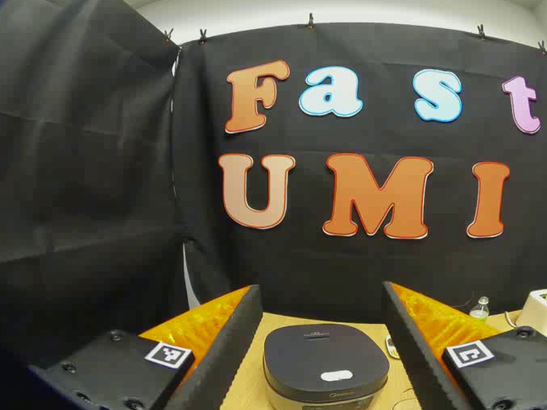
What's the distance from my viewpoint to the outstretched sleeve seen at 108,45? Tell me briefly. This photo doesn't show any outstretched sleeve.
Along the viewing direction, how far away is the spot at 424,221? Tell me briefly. About 77.0 cm from the camera.
